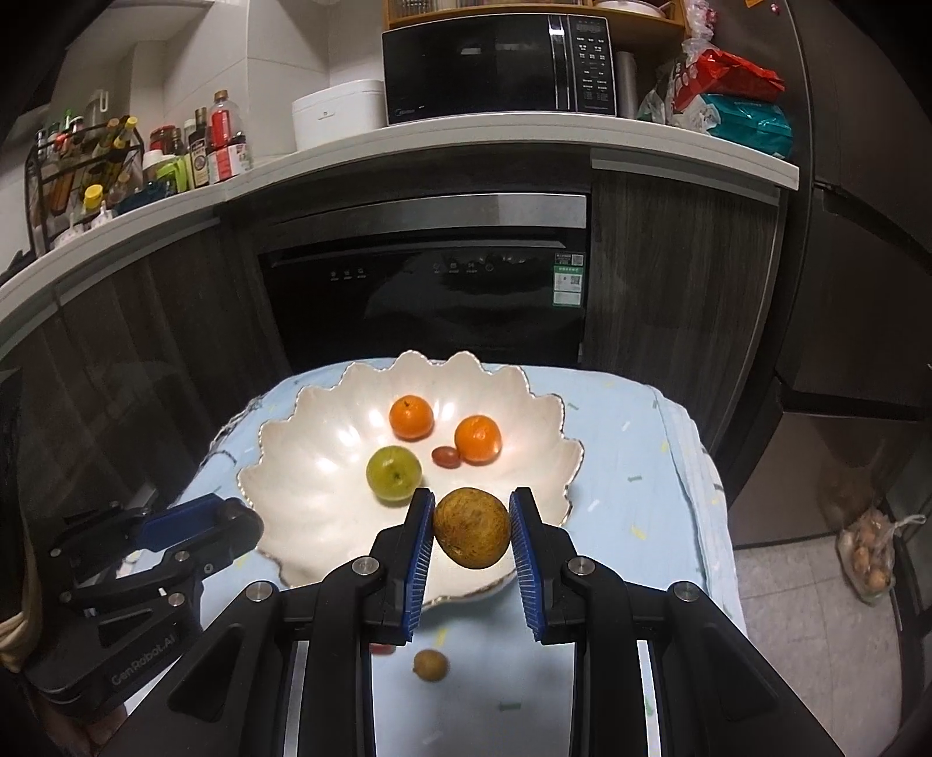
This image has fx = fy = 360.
(1) Any idea how wide the green fruit at pixel (x=393, y=471) is?
Solution: 47 mm.
(2) Please give distance of the white scalloped bowl at pixel (x=318, y=508) from the green fruit at pixel (x=393, y=471).
Solution: 86 mm.
(3) I'd like the distance from the camera to the brown fruit at pixel (x=470, y=522).
Solution: 104 mm.
(4) If I'm looking through this camera, how far away is the green fruit at pixel (x=393, y=471)?
Solution: 284 mm.
